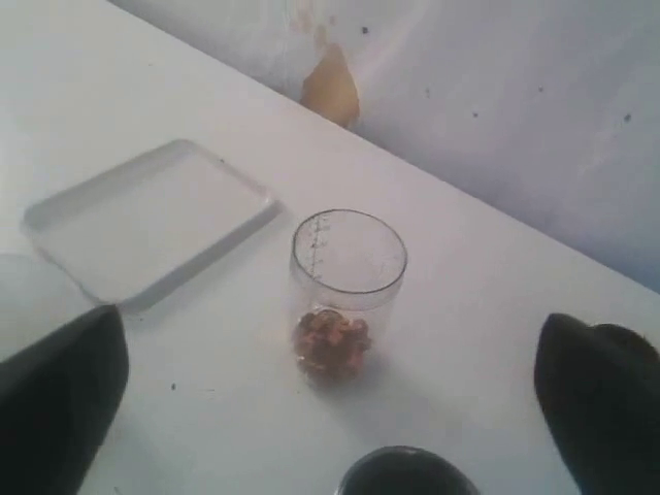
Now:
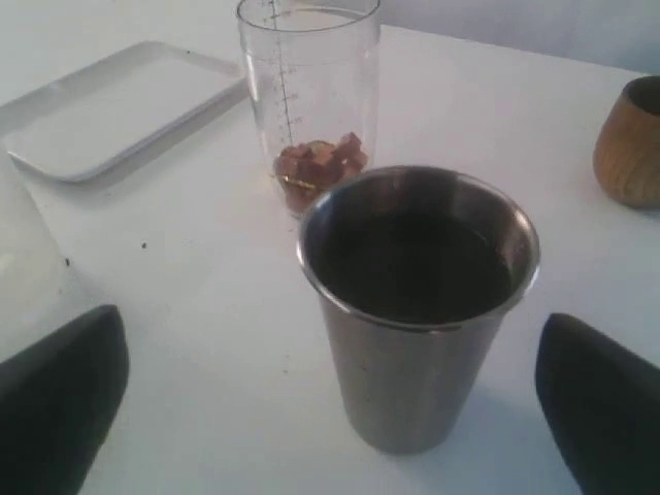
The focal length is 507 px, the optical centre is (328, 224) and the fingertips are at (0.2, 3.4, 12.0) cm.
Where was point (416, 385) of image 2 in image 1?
out of view
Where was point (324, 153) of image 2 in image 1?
[337, 330]
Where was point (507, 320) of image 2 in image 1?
out of view
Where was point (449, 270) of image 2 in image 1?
out of view
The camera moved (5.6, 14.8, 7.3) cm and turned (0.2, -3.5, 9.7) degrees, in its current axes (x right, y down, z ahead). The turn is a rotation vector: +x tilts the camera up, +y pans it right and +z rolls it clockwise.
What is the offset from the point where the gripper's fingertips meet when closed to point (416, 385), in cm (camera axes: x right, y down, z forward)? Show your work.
Match in image 1: out of view, so can't triangulate
Estimated depth ≈ 19.4 cm
Right of the camera = (x − centre x) × depth / focal length = (416 − 328) × 19.4 / 507 = 3.4 cm
Down from the camera = (y − centre y) × depth / focal length = (385 − 224) × 19.4 / 507 = 6.2 cm
Offset = (right, down, depth) − fingertips = (3.4, 6.2, 19.4) − (0.2, 3.4, 12.0) = (3.2, 2.8, 7.4) cm
Between the fingers? no
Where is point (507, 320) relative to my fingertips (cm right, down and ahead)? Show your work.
Match in image 1: out of view, so can't triangulate
Estimated depth ≈ 31.1 cm
Right of the camera = (x − centre x) × depth / focal length = (507 − 328) × 31.1 / 507 = 11.0 cm
Down from the camera = (y − centre y) × depth / focal length = (320 − 224) × 31.1 / 507 = 5.9 cm
Offset = (right, down, depth) − fingertips = (11.0, 5.9, 31.1) − (0.2, 3.4, 12.0) = (10.8, 2.5, 19.1) cm
Between the fingers? no
